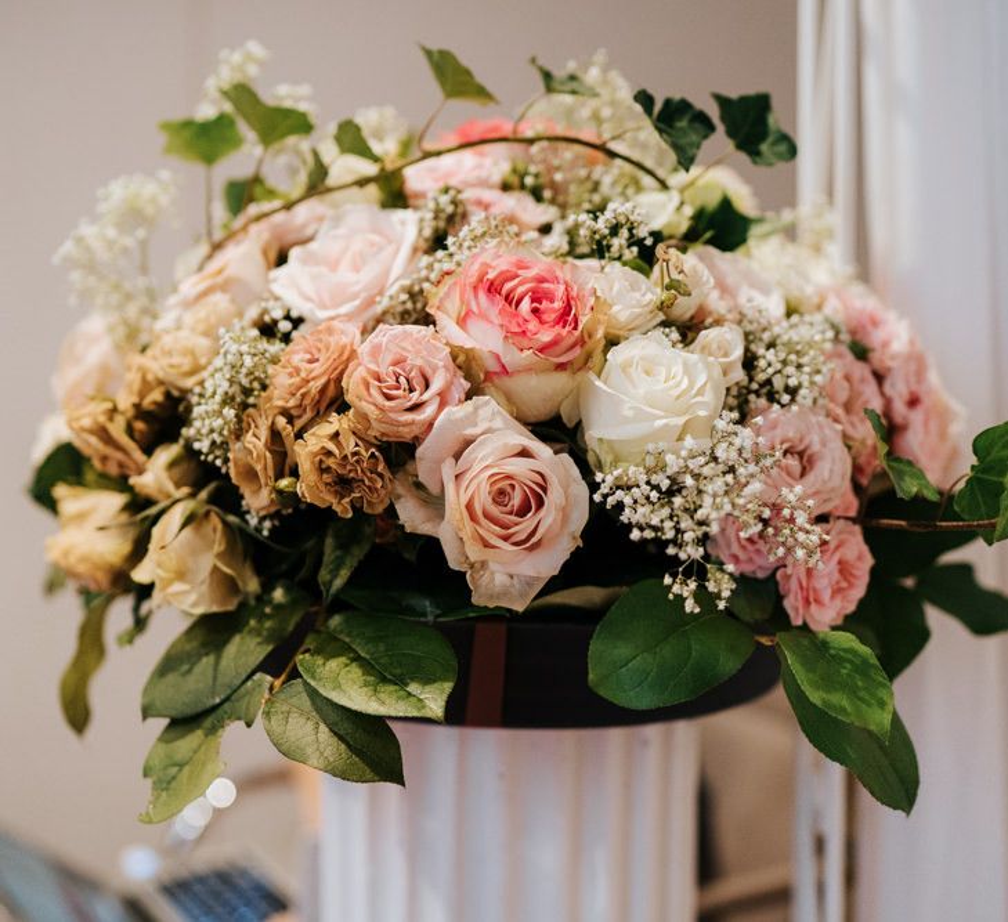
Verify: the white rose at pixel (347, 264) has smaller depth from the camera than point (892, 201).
yes
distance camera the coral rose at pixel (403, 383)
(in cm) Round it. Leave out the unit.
57
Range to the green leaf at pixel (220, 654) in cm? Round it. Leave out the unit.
62
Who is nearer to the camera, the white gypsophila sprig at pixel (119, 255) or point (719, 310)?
point (719, 310)
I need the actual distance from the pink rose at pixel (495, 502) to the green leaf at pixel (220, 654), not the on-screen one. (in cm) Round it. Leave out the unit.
15
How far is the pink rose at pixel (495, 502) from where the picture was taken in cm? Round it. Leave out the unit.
56
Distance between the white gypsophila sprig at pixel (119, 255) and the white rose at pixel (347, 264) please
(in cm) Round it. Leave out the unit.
16
